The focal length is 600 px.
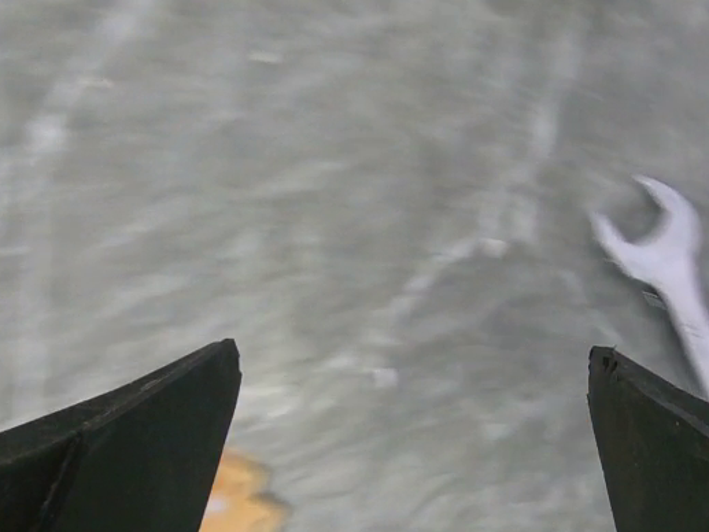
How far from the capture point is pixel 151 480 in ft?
0.358

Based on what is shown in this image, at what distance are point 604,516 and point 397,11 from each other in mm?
241

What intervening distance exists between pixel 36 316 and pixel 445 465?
0.190 m

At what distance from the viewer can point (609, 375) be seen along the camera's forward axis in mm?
122

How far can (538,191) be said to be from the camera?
0.843 ft

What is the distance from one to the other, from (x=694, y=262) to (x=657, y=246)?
2.0cm

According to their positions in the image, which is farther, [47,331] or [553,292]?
[47,331]

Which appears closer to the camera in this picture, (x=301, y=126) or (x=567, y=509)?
(x=567, y=509)

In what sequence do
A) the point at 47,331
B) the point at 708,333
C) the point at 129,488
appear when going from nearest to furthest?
the point at 129,488
the point at 708,333
the point at 47,331

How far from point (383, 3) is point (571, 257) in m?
0.143

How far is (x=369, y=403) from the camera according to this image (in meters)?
0.256

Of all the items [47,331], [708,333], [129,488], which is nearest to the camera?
[129,488]

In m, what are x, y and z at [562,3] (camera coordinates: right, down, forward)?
(0.095, -0.120, 0.265)

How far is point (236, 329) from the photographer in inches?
10.50

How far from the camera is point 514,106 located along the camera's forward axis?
26.2 centimetres

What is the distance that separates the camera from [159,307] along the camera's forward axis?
0.272 m

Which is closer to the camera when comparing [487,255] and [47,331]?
[487,255]

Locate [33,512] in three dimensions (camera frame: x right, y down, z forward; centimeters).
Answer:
(-4.0, 3.1, 7.9)

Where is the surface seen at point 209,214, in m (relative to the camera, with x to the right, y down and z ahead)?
(-0.063, -0.022, 0.274)

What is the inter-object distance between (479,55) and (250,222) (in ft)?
0.418

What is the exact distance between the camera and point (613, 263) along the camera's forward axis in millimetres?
249

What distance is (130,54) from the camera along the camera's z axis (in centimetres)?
28.7

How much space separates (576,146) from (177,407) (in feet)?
0.682
